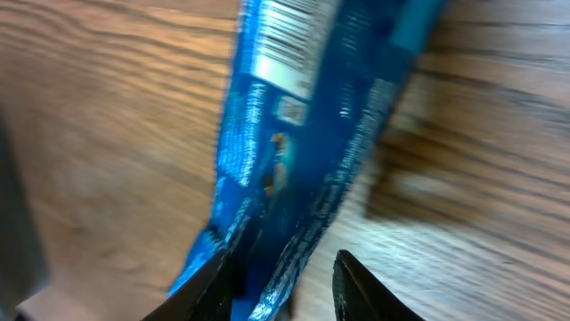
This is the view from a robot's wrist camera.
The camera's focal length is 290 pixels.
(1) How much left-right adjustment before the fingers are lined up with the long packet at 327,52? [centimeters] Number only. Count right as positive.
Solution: 1.4
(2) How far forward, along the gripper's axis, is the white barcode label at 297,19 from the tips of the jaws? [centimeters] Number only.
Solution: 3.4
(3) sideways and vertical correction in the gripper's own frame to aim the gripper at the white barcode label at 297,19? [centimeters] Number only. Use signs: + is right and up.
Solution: [0.5, 7.4]
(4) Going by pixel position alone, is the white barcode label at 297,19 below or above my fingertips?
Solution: above
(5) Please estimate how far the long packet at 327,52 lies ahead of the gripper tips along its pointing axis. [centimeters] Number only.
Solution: 2.5
